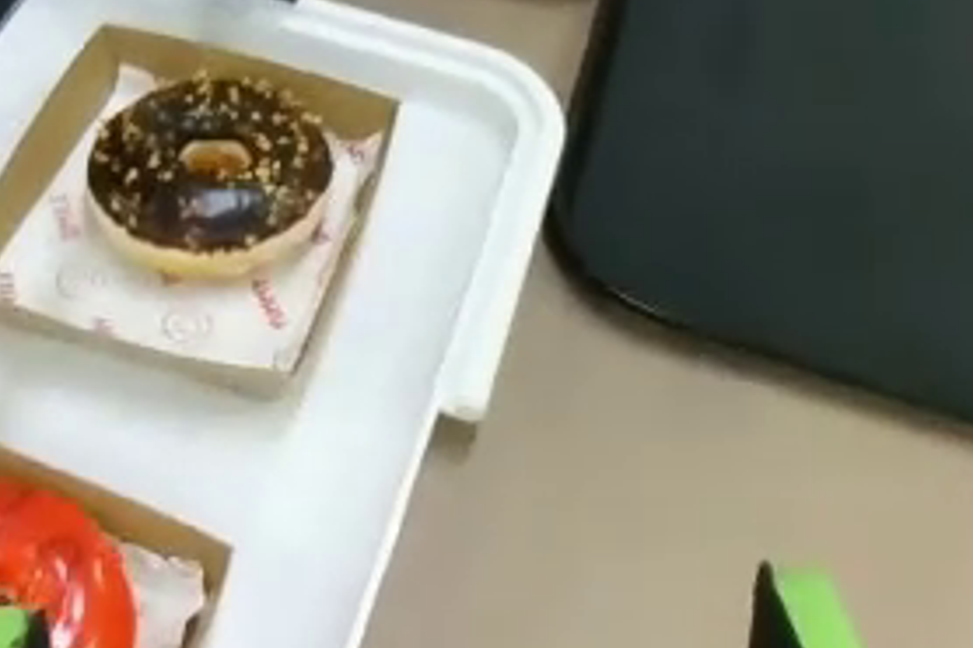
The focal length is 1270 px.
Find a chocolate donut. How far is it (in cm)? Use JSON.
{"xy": [211, 173], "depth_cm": 47.7}
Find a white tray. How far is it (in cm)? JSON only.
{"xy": [302, 478], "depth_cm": 42.8}
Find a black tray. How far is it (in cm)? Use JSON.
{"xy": [824, 173], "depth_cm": 54.5}
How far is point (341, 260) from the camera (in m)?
0.477
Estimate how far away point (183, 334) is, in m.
0.460
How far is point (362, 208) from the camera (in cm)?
49.0
